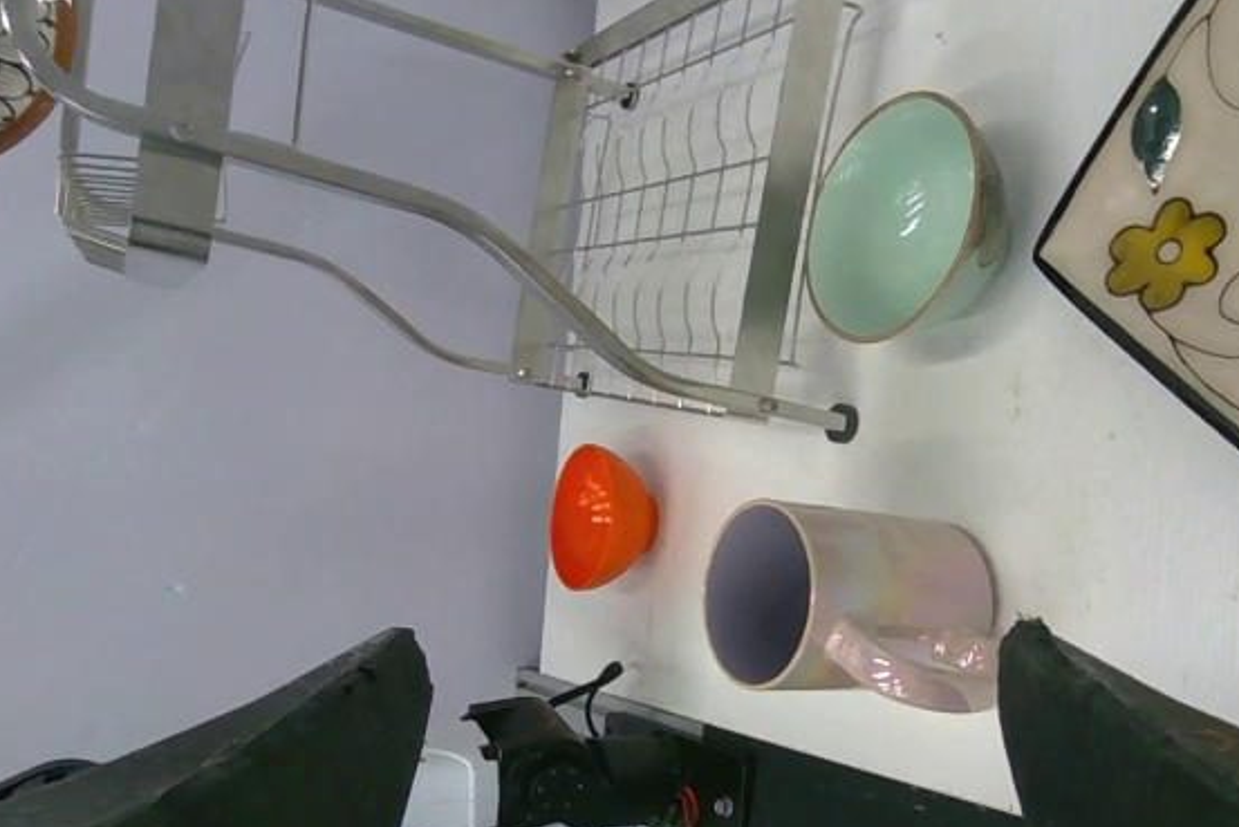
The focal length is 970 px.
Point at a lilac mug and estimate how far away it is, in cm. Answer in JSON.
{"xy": [845, 592], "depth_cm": 40.7}
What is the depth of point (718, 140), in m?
0.728
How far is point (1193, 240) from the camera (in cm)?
38.6
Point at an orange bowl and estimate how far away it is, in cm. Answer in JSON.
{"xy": [601, 498], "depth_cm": 74.6}
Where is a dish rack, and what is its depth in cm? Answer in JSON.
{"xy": [693, 90], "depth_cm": 76.4}
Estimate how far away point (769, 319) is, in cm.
54.9
